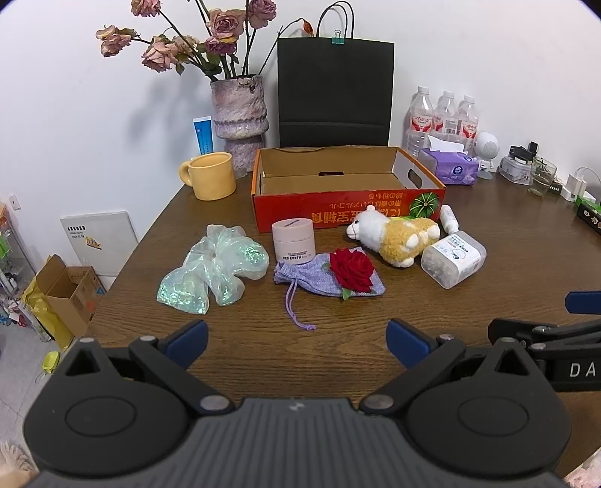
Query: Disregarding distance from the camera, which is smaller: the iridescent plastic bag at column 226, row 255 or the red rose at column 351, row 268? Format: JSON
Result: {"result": "red rose"}
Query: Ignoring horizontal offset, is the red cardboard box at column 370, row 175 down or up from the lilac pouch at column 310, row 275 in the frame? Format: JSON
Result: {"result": "up"}
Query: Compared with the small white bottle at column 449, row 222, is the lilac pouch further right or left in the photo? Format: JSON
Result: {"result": "left"}
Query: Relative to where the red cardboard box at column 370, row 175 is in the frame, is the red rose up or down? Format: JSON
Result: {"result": "down"}
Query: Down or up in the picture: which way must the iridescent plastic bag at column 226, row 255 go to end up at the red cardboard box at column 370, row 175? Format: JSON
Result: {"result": "up"}
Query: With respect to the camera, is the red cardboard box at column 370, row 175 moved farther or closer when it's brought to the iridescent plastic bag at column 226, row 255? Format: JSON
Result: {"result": "closer"}
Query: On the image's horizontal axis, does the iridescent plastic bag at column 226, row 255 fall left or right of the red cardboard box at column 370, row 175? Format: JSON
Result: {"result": "left"}
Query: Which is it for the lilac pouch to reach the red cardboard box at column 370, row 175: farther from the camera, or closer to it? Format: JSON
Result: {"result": "farther"}
